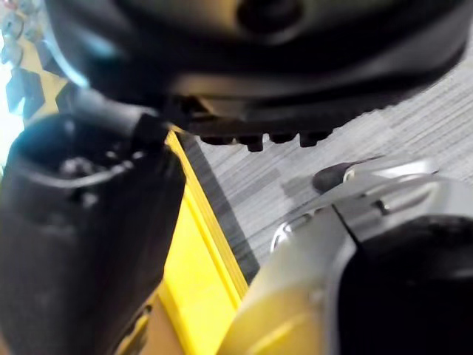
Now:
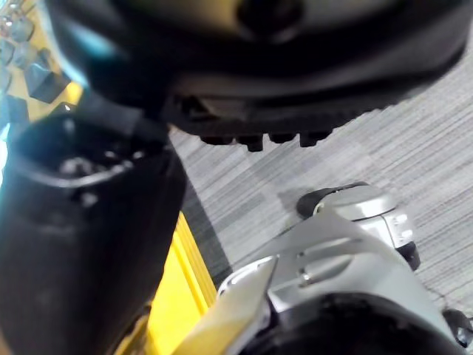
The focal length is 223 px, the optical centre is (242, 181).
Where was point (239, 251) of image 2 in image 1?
[254, 225]
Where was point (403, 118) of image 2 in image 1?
[430, 88]
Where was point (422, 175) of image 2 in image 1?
[447, 148]
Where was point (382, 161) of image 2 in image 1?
[405, 134]
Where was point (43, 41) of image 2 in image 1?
hidden
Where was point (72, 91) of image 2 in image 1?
hidden
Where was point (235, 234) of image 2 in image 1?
[250, 209]
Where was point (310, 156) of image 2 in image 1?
hidden
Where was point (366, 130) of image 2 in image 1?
hidden
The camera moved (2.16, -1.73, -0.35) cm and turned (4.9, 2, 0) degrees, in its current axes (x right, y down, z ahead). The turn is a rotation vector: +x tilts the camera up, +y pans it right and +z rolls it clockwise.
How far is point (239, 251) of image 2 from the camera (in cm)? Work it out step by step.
Same point in image 1: (254, 225)
Lens distortion: small
Without the rotation = (254, 225) rotated by (-4.9, -2, 0) degrees = (246, 245)
Disparity in x = 246 - 239 = 7 px, too small to triangulate
Estimated depth: about 64.1 cm
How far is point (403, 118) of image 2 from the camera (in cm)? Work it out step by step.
Same point in image 1: (430, 88)
Lens distortion: small
Without the rotation = (430, 88) rotated by (-4.9, -2, 0) degrees = (412, 112)
Disparity in x = 412 - 403 = 9 px, too small to triangulate
Estimated depth: about 56.5 cm
